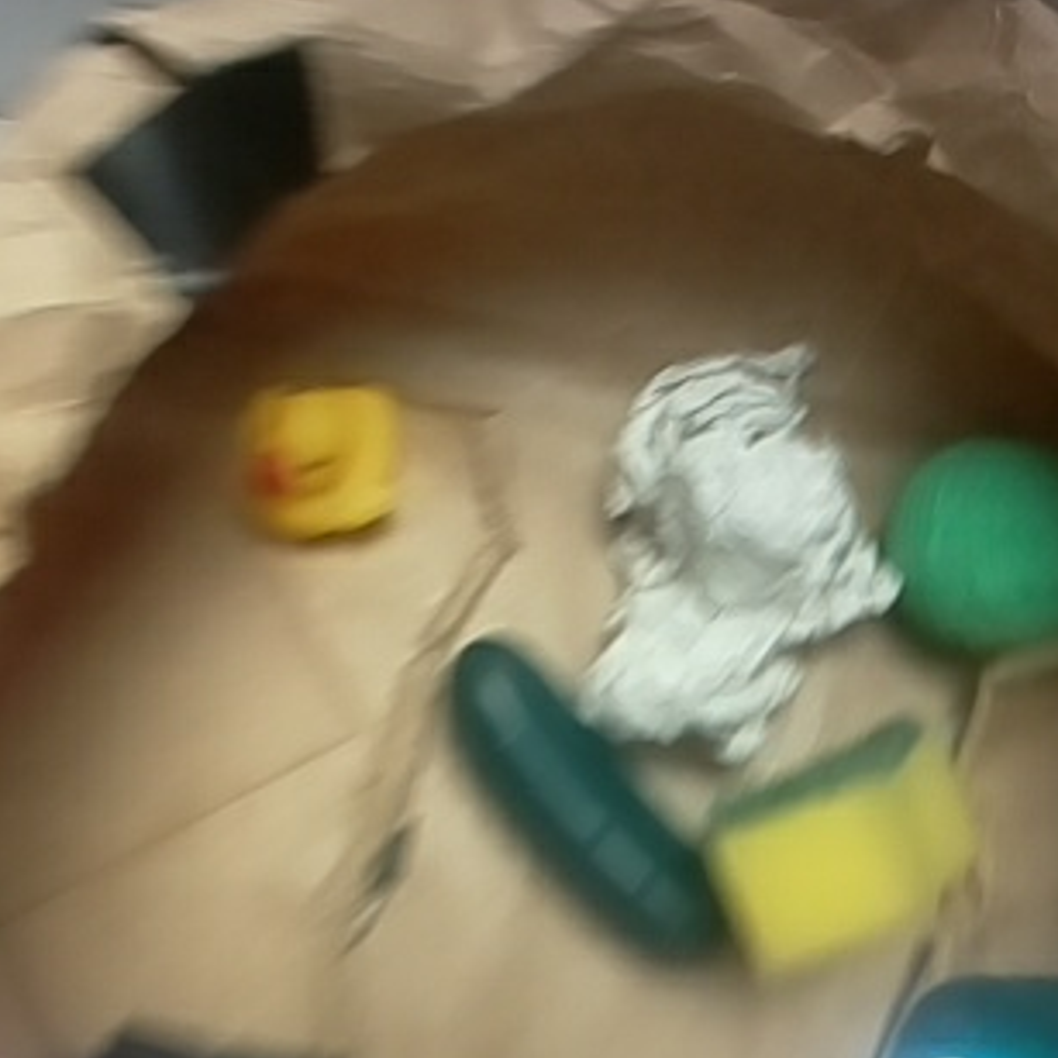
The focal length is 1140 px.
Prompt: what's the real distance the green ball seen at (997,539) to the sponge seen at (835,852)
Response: Around 2.7 inches.

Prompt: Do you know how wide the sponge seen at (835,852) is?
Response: Around 1.2 inches.

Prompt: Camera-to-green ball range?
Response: Around 7.9 inches.

